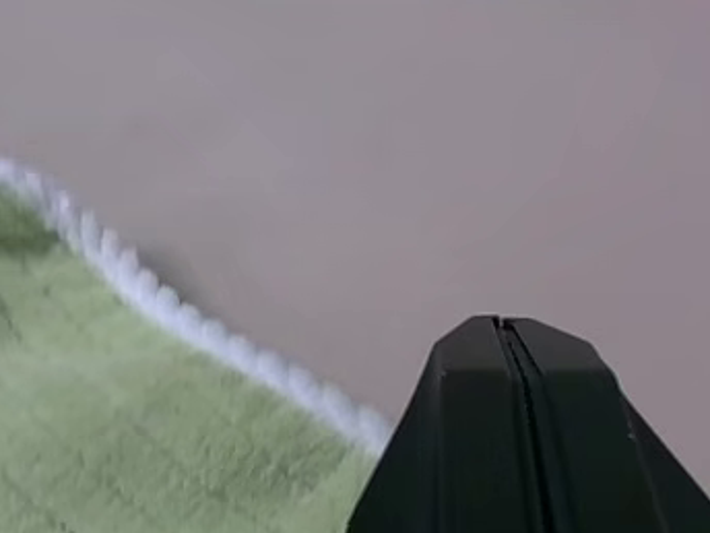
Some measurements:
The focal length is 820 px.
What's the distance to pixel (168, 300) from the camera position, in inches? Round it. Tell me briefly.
Looks like 7 inches.
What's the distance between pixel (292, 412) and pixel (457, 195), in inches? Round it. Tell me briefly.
They're about 4 inches apart.
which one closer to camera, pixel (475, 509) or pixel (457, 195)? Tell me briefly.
pixel (475, 509)
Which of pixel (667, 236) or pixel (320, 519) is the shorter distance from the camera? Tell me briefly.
Pixel (320, 519), it seems.
